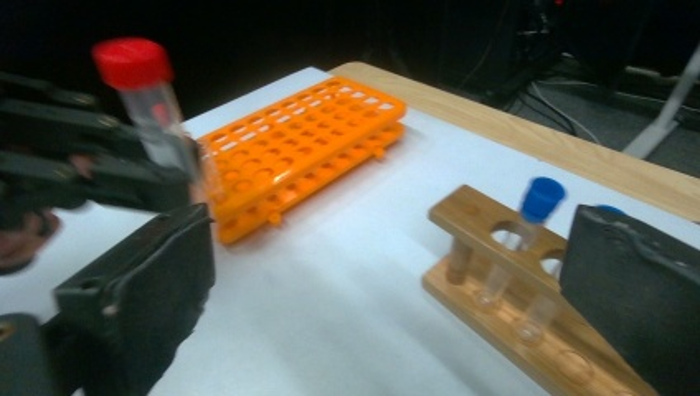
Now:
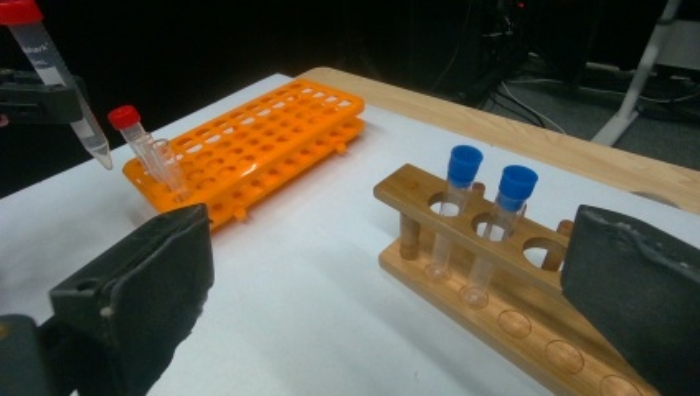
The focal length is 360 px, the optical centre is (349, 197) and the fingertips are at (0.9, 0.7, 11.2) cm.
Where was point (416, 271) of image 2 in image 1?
[463, 297]
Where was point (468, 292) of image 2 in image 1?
[520, 327]
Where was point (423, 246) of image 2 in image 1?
[472, 271]
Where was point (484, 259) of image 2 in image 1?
[544, 296]
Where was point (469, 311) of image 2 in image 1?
[520, 345]
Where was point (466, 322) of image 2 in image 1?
[516, 358]
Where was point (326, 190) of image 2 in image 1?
[363, 198]
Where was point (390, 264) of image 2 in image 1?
[434, 287]
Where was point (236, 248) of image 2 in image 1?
[270, 254]
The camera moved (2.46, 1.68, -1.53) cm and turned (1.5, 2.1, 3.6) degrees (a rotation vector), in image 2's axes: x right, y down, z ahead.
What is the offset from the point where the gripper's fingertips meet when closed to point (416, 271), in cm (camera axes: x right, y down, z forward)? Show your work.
Match in image 1: (463, 297)
Lens distortion: small
With the camera's turn undone = (463, 297) rotated by (-1.5, -2.1, -3.6) degrees = (456, 299)
Shift in x = 456 - 416 = 40 px
Pixels from centre = 456 - 349 = 107 px
Depth = (focal length * move right - pixels from centre * move ahead) / shift = (360 * 2.46 - 107 * (-1.53)) / 40 = (885.6 - (-163.71)) / 40 = 1049.31 / 40 = 26.2 cm
Right of the camera = (x - centre x) * depth / focal length = (416 - 349) * 26.2 / 360 = 4.9 cm
Down from the camera = (y - centre y) * depth / focal length = (271 - 197) * 26.2 / 360 = 5.4 cm
From the fingertips = (right, down, depth) - fingertips = (4.9, 5.4, 26.2) - (0.9, 0.7, 11.2) = (4.0, 4.7, 15.0) cm
Between the fingers? no
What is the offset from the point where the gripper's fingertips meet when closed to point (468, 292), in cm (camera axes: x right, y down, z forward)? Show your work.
Match in image 1: (520, 327)
Lens distortion: small
With the camera's turn undone = (520, 327) rotated by (-1.5, -2.1, -3.6) degrees = (514, 325)
Shift in x = 514 - 468 = 46 px
Pixels from centre = 514 - 349 = 165 px
Depth = (focal length * move right - pixels from centre * move ahead) / shift = (360 * 2.46 - 165 * (-1.53)) / 46 = (885.6 - (-252.45)) / 46 = 1138.05 / 46 = 24.7 cm
Right of the camera = (x - centre x) * depth / focal length = (468 - 349) * 24.7 / 360 = 8.2 cm
Down from the camera = (y - centre y) * depth / focal length = (292 - 197) * 24.7 / 360 = 6.5 cm
From the fingertips = (right, down, depth) - fingertips = (8.2, 6.5, 24.7) - (0.9, 0.7, 11.2) = (7.3, 5.8, 13.5) cm
Between the fingers? no
